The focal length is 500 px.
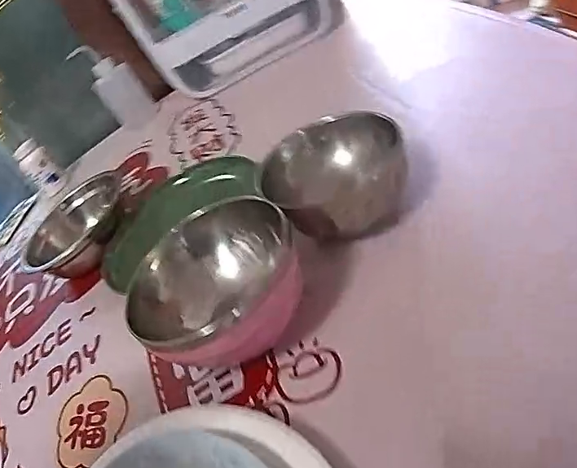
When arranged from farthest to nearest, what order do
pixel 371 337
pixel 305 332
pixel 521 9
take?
pixel 521 9
pixel 305 332
pixel 371 337

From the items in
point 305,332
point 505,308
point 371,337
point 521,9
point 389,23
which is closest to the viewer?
point 505,308

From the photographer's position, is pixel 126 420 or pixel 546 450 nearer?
pixel 546 450

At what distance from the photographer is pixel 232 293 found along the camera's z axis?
332 millimetres

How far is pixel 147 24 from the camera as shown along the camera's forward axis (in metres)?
0.644

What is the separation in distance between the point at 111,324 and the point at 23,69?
60.1cm

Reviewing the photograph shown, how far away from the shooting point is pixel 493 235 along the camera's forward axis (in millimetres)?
312

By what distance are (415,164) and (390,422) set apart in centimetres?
22.6

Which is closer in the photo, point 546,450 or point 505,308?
point 546,450

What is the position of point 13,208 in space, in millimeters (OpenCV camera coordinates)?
(-525, -79, 863)

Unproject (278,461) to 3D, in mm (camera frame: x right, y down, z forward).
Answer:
(-6, 119, 244)

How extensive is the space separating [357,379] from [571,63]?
0.391 metres

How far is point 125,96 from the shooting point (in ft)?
2.483

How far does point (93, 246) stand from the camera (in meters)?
0.491

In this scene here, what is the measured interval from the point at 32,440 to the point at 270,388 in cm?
24.3

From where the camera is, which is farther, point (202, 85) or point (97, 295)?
point (202, 85)

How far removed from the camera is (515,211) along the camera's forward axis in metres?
0.320

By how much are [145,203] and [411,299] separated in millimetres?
324

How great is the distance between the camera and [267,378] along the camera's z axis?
30.8 centimetres

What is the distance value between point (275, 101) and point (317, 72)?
71 millimetres

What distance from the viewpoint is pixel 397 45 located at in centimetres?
59.4

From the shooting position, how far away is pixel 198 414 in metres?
0.284

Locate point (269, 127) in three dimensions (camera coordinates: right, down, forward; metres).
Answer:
(-0.022, -0.123, 0.561)
